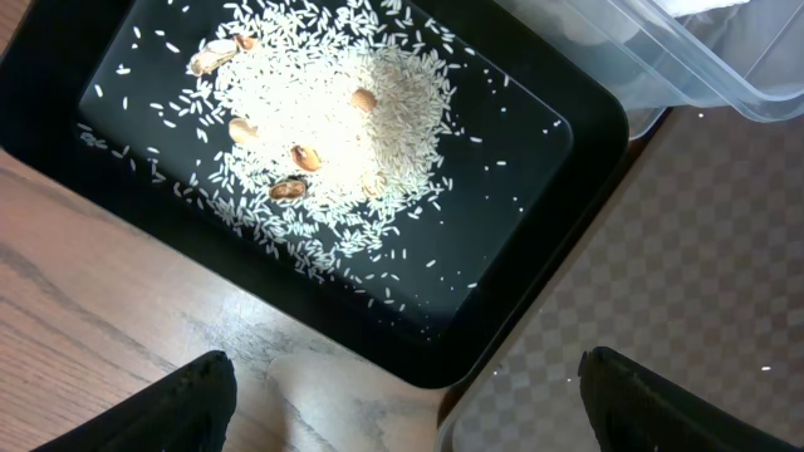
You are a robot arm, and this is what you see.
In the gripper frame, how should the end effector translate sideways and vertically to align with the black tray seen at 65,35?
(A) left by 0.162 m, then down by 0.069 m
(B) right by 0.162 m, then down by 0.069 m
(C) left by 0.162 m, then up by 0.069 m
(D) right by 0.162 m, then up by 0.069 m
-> C
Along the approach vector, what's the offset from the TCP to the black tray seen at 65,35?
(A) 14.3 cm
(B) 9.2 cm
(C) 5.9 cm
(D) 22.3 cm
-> A
